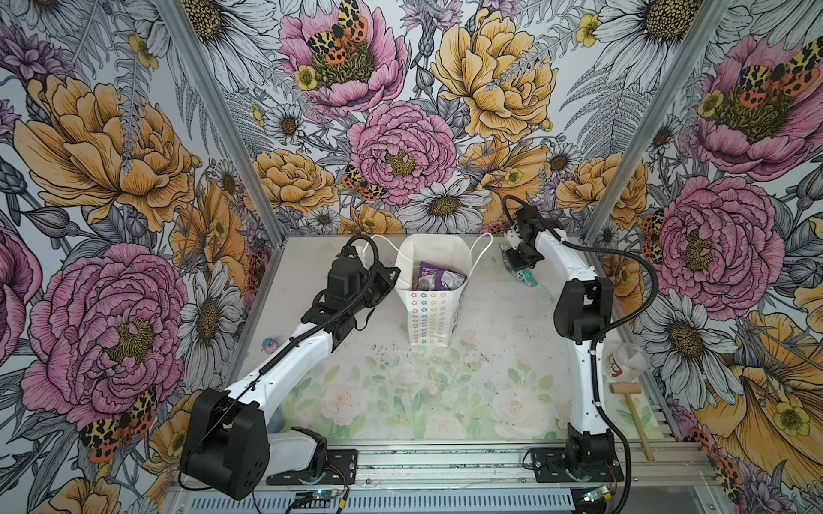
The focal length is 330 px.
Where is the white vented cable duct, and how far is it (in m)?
(509, 501), 0.719 m
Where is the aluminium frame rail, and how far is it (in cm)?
(450, 464), 77.1 cm
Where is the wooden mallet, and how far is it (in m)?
(639, 425), 0.811 m
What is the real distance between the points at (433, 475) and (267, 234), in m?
0.962
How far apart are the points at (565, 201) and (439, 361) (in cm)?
72.4
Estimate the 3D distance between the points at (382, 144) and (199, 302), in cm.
66.2
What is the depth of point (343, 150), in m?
1.005
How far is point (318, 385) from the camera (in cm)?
88.1
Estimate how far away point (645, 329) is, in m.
0.980
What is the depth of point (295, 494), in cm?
72.7
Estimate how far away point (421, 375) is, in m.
0.897
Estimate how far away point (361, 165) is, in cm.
105.1
